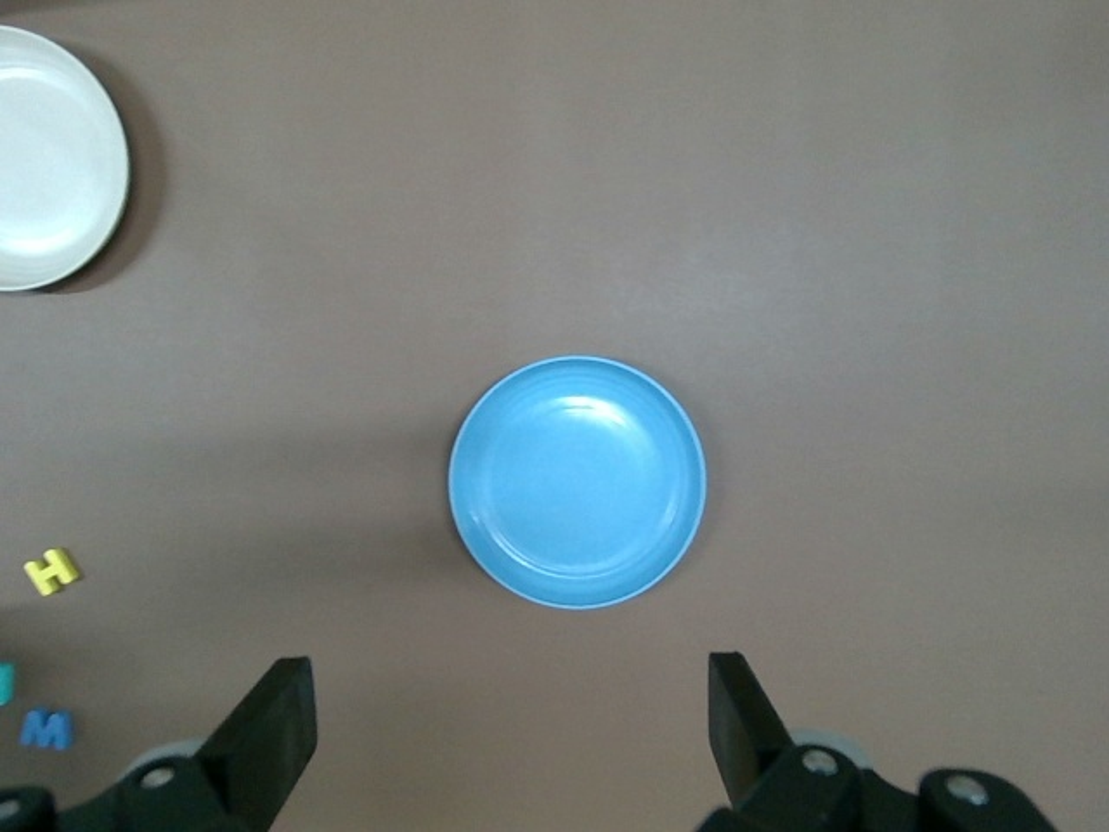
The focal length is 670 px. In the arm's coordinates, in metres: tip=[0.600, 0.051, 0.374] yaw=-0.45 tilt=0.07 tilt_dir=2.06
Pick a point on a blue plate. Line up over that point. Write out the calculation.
Blue plate: at (576, 477)
Spot straight below the gripper: (567, 460)
Offset right in the image ~ 0.006 m
Offset up in the image ~ -0.014 m
Image right, in the arm's axes = (cos(yaw), sin(yaw)) = (cos(-0.45), sin(-0.45)) = (0.900, -0.435)
Image up, in the arm's axes = (-sin(yaw), cos(yaw)) = (0.435, 0.900)
Move = offset right * image right + offset up * image up = 0.006 * (0.900, -0.435) + (-0.014) * (0.435, 0.900) = (-0.001, -0.015) m
Goal = tip + move = (0.600, 0.051) + (-0.001, -0.015) = (0.599, 0.036) m
Length of the move = sqrt((-0.001)**2 + (-0.015)**2) = 0.015 m
Already lined up (within 0.02 m)? 0.015 < 0.02, so yes
